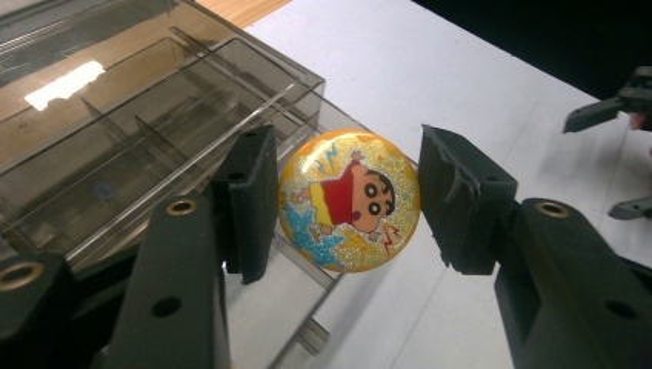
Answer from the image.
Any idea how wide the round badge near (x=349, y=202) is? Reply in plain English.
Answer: The width across the round badge near (x=349, y=202) works out to 38 mm.
